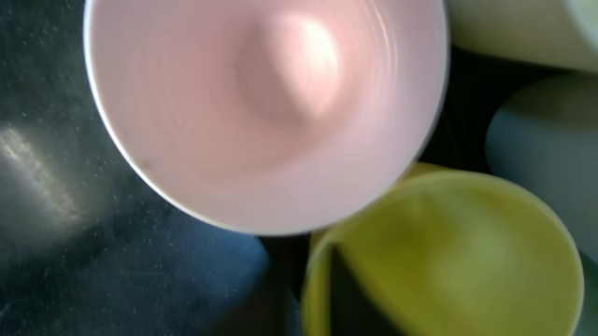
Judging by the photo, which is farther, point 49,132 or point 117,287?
point 49,132

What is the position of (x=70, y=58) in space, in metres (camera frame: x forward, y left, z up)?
(0.144, 0.106, 0.053)

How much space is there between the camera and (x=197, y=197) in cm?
7.2

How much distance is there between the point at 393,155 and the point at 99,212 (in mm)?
162

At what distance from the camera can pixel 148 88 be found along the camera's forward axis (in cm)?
7.3

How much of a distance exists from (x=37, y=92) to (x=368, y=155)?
16.4cm

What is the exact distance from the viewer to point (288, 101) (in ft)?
0.452

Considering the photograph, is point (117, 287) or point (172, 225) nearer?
point (117, 287)

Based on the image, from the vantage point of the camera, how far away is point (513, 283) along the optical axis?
12.2 centimetres

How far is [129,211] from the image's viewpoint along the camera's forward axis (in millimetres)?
165

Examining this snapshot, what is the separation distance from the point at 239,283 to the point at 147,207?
0.068 meters

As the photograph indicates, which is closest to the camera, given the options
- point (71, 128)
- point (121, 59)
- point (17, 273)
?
point (121, 59)

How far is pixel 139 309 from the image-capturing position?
86 mm

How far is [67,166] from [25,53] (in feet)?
0.185

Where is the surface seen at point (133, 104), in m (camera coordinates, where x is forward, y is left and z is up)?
(0.070, 0.037, 0.015)

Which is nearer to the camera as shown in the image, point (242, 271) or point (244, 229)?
point (244, 229)

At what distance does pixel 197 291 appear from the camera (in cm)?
18.0

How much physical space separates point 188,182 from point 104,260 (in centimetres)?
14.0

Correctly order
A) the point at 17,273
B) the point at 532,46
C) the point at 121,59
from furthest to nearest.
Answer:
the point at 17,273
the point at 532,46
the point at 121,59

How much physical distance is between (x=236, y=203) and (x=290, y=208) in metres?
0.013

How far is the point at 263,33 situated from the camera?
0.130 metres

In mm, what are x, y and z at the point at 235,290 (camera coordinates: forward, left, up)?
(180, 34, -73)

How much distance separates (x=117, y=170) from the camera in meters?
0.158
